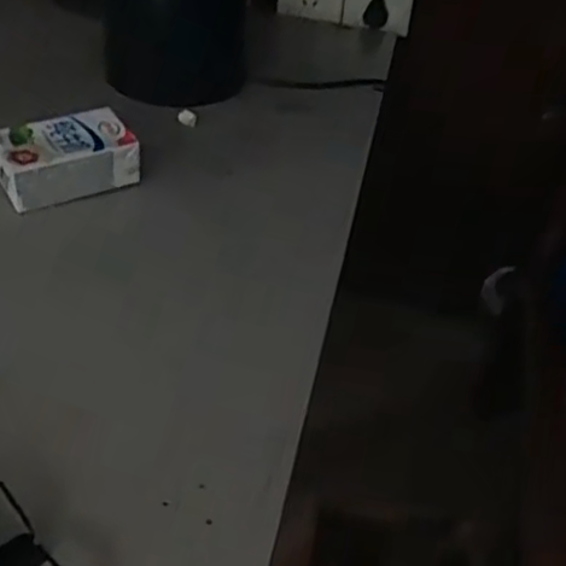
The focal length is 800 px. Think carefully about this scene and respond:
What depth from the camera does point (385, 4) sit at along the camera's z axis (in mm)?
1022

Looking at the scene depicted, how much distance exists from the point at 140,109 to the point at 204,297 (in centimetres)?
25.4

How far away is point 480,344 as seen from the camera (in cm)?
104.6

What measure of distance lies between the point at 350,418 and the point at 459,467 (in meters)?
0.15

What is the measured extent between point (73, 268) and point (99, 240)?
0.03 metres

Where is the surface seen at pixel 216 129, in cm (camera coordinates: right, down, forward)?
(-6.6, -15.2, 78.0)

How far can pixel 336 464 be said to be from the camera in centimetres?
106.9

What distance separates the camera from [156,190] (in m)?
0.69

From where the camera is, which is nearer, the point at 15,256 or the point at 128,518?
the point at 128,518

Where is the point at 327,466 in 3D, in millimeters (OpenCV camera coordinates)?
(59, 242, 1069)

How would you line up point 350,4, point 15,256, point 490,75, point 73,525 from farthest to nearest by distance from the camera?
1. point 490,75
2. point 350,4
3. point 15,256
4. point 73,525

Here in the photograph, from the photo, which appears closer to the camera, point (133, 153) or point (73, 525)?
point (73, 525)

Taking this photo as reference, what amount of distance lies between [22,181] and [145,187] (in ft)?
0.35

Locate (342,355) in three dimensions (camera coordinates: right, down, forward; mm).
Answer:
(77, 95, 1053)

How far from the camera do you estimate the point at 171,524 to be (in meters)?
0.43

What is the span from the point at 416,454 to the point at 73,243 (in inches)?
23.98

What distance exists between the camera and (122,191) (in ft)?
2.20

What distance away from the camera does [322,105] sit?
2.767ft

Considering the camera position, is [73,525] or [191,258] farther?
[191,258]

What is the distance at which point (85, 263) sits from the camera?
61.8 cm

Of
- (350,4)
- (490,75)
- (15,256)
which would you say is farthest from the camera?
(490,75)

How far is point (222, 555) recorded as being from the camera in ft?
1.38

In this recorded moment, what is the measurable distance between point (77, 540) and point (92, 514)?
17 mm
